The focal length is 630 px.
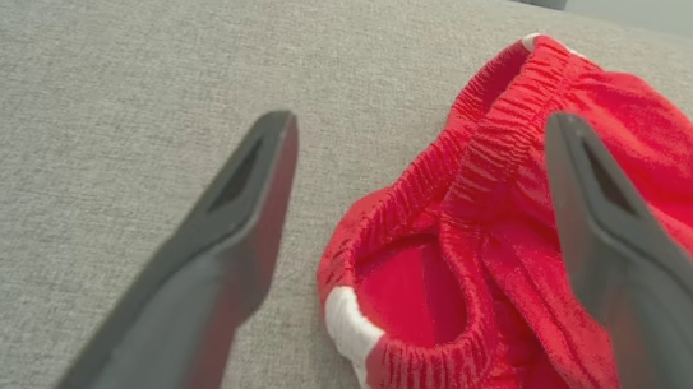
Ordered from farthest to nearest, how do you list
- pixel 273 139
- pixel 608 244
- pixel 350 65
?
pixel 350 65
pixel 273 139
pixel 608 244

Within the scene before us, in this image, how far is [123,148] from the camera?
0.234 metres

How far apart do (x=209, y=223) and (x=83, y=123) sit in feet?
0.572

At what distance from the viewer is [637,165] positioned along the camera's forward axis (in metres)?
0.178

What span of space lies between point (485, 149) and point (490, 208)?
0.063 feet

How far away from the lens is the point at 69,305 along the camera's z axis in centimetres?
19.3

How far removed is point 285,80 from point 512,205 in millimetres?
130

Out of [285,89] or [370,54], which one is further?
[370,54]

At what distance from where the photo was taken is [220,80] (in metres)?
0.270

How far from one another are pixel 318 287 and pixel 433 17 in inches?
8.49

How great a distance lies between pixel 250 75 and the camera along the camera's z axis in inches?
10.80

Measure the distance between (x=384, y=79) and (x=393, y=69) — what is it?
0.037ft

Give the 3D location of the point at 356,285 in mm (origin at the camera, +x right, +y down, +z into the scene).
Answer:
(3, 25, 181)

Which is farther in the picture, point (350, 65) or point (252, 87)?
point (350, 65)

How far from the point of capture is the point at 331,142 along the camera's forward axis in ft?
0.835

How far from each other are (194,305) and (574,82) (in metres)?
0.156

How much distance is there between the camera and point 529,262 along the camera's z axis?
183mm

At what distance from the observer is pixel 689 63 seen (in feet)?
1.239

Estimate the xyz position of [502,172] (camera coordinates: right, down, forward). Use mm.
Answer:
(47, -6, 186)

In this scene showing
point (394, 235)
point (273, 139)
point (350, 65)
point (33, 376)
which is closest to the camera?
point (273, 139)

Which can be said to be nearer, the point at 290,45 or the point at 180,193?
the point at 180,193

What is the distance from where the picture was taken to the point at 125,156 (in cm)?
23.2

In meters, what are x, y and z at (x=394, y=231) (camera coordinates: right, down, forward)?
(0.016, 0.012, 0.202)
